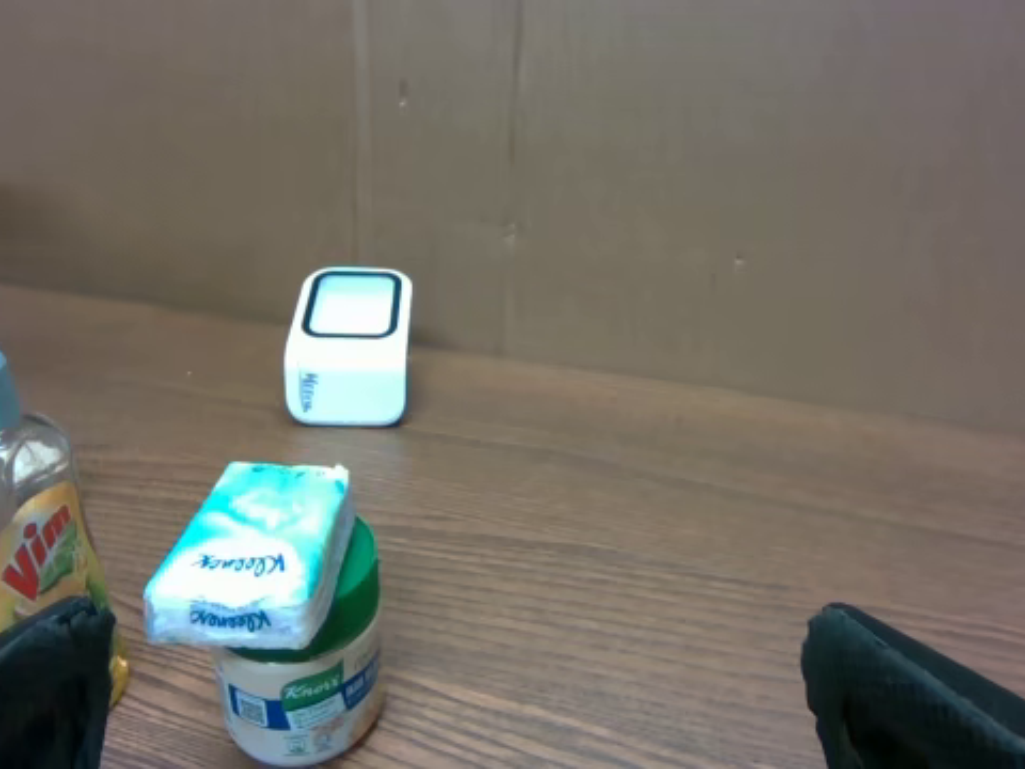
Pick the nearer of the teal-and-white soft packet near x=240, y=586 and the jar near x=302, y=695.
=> The teal-and-white soft packet is closer.
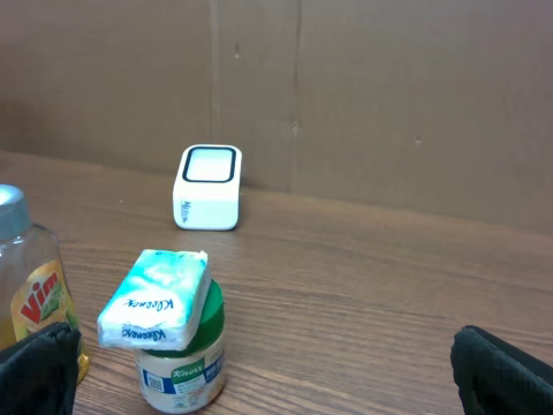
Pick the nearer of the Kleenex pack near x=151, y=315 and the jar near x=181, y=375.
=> The Kleenex pack is closer.
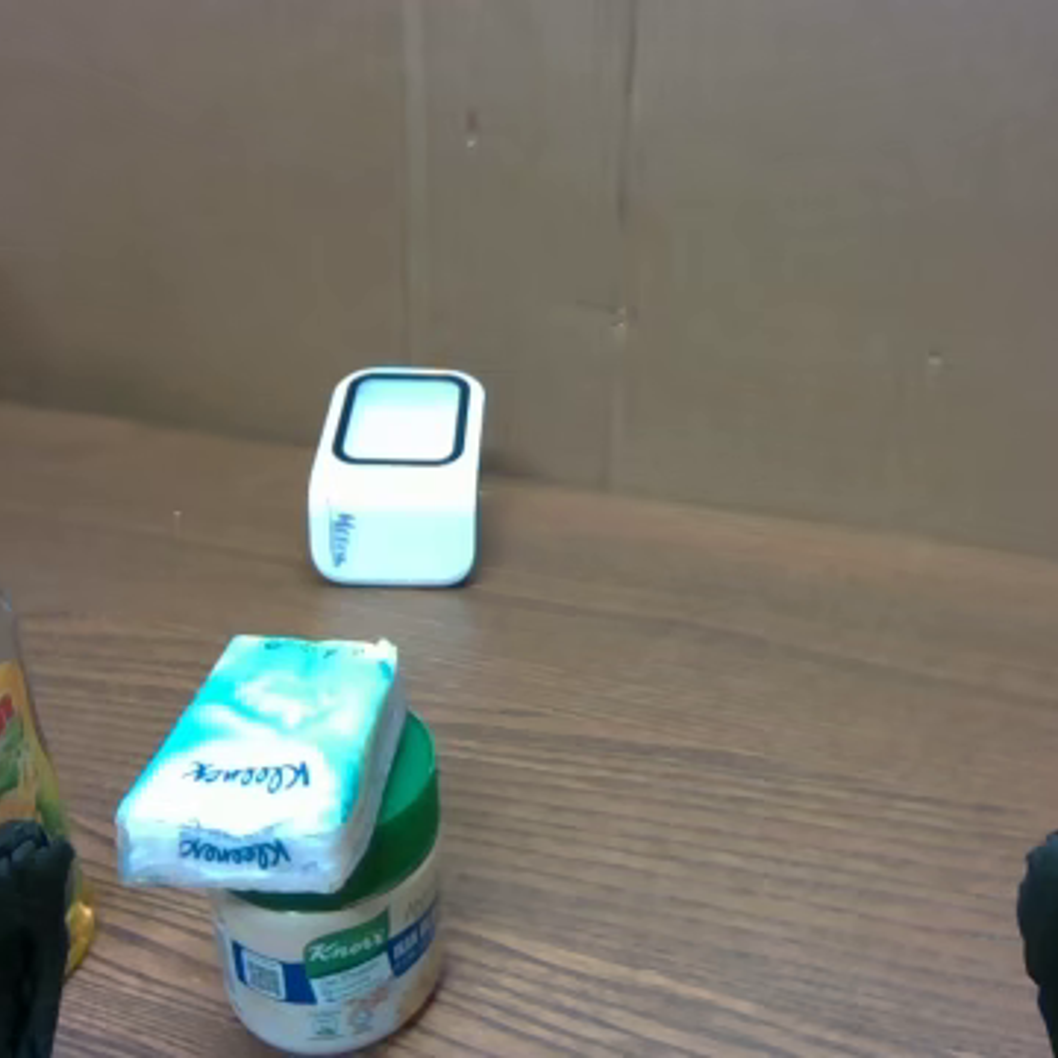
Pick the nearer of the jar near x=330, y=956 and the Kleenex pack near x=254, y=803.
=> The Kleenex pack is closer.
